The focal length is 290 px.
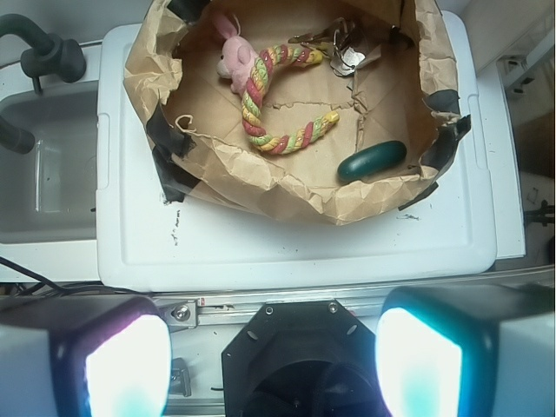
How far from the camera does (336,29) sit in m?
0.29

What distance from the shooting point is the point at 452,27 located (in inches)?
12.05

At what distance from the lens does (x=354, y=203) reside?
190 millimetres

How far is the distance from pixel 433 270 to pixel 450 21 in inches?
11.30

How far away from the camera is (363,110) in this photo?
0.29m

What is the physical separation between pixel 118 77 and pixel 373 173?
0.936 ft

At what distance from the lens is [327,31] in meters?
0.29

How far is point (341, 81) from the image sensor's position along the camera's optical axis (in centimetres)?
29.5

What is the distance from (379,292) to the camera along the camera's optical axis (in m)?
0.29

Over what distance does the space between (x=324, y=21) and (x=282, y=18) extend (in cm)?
4.4

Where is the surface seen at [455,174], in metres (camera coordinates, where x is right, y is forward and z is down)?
(0.206, 0.299, -0.042)

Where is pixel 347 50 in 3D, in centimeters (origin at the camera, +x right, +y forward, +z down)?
(8.7, 28.8, -16.7)

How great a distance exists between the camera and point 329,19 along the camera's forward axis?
288 mm

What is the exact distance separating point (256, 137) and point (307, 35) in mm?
130

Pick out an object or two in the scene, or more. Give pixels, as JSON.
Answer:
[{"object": "shallow brown paper basin", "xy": [287, 186]}, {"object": "white table", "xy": [287, 248]}, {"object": "black mount", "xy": [295, 356]}, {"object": "pink plush toy", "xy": [232, 53]}, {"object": "dark green oval case", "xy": [373, 162]}, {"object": "multicolored rope", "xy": [260, 102]}]
